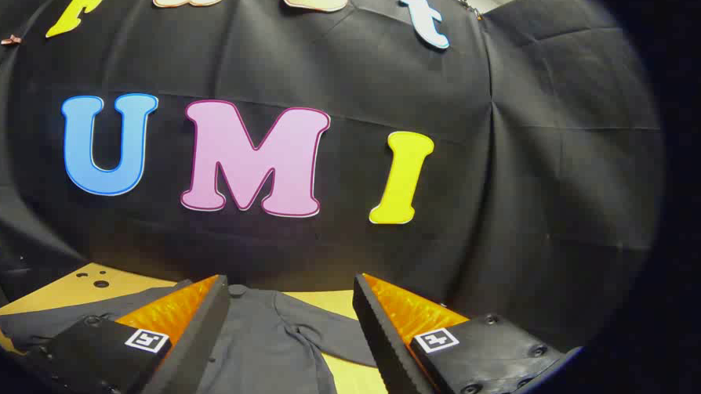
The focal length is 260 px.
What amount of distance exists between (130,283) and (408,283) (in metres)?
0.951

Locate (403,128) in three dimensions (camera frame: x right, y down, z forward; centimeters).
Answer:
(16.3, -22.3, 70.8)

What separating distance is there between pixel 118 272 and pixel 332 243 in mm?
720

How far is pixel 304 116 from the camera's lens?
0.591m

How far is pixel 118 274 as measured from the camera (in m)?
0.514

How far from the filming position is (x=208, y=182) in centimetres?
54.0

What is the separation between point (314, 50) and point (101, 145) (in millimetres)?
652

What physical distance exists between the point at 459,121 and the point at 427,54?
27.7 centimetres

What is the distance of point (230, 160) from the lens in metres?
0.547

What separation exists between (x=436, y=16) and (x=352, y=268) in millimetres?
1088

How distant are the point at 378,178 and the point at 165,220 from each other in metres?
0.603

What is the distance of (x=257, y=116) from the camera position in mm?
551

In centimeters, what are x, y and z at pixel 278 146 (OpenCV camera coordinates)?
(-17.3, -13.8, 58.4)

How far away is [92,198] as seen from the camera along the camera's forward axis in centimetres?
41.6

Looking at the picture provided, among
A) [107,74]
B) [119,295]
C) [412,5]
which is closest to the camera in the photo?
[107,74]

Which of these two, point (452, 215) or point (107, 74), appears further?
point (452, 215)

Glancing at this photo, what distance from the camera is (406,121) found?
2.323 feet

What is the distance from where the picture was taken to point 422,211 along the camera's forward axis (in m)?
0.805

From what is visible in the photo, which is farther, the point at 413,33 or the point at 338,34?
the point at 413,33

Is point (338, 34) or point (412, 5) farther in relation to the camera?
point (412, 5)

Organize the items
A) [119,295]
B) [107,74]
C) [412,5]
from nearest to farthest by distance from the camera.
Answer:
[107,74] → [119,295] → [412,5]

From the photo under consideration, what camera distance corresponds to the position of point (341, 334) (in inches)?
20.59

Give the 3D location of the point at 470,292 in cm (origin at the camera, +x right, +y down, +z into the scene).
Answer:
(47.4, 41.4, 82.4)
